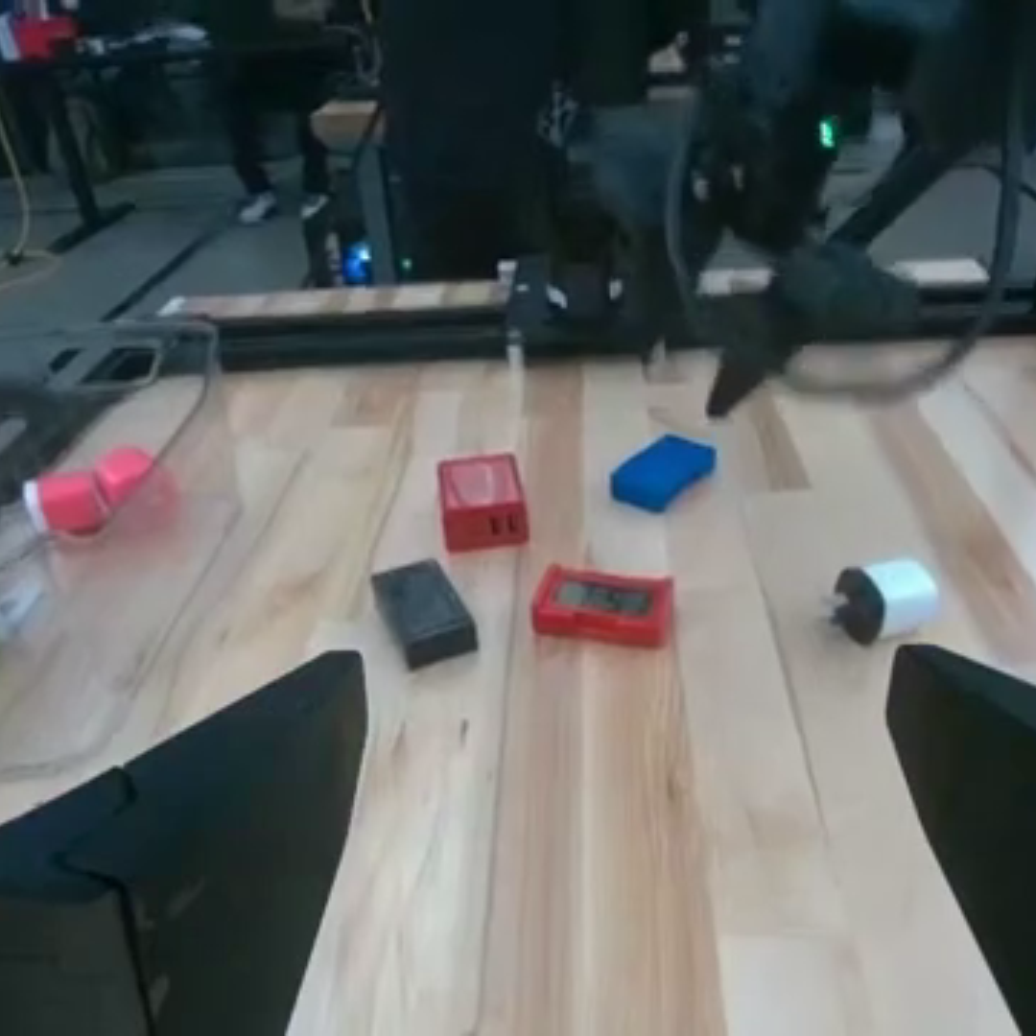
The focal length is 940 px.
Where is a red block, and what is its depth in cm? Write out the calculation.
Location: (482, 487)
Endpoints: (440, 507), (523, 496)
Apparent size = sqrt((523 - 440)**2 + (507 - 496)**2) = 84 px
Physical size ~ 4.5 cm
Distance = focal length * physical size / apparent size = 940 * 4.5 / 84 = 50.4 cm
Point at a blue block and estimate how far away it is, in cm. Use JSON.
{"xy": [674, 461], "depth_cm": 55.4}
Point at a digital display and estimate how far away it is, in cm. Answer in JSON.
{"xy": [579, 594], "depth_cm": 45.3}
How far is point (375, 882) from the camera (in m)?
0.34
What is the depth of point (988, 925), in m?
0.09
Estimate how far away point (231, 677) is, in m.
0.44
